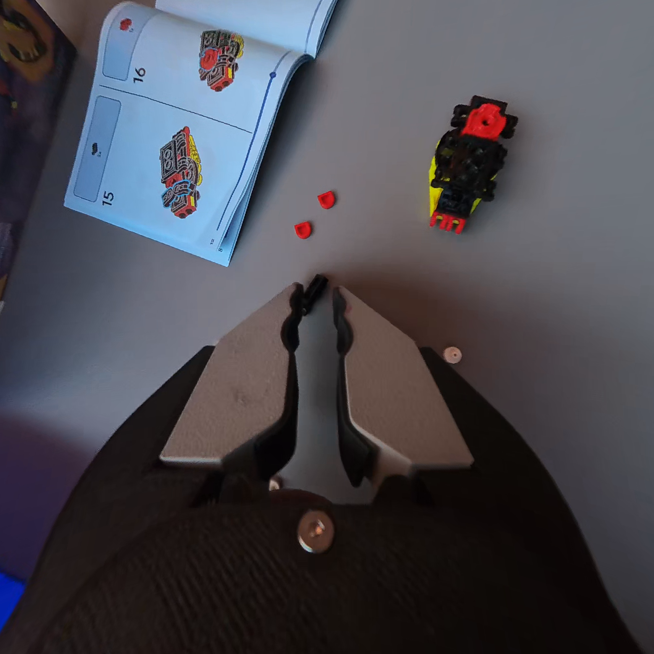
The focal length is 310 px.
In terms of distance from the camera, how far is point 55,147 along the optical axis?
171 millimetres

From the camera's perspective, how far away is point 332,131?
0.542ft

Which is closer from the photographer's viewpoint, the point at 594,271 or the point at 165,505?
the point at 165,505

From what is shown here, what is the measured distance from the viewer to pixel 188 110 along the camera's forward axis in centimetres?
15.1

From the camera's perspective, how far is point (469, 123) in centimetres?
13.8

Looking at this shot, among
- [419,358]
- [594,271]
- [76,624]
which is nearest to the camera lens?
[76,624]

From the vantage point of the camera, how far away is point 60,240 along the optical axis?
0.544 feet

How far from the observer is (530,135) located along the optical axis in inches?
6.31

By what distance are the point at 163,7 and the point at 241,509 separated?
263mm

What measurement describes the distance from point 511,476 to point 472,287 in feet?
0.364

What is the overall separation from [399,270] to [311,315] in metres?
0.050

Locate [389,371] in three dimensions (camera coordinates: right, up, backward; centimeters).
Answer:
(1.7, -1.2, -8.7)

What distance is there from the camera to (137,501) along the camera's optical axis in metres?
0.057

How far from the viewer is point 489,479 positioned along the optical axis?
0.063 metres

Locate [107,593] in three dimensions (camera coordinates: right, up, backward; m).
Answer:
(-0.031, -0.037, -0.044)

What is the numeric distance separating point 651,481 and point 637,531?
2.3 cm

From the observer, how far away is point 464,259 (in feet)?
0.514

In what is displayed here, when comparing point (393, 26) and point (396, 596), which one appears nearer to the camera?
point (396, 596)

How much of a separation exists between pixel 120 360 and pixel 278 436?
132 mm

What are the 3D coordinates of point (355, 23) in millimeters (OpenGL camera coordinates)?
(16, 173, -170)

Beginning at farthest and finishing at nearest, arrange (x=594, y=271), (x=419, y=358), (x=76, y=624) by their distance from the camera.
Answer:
(x=594, y=271), (x=419, y=358), (x=76, y=624)

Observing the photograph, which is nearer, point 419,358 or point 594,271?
point 419,358

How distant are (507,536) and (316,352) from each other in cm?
11.0
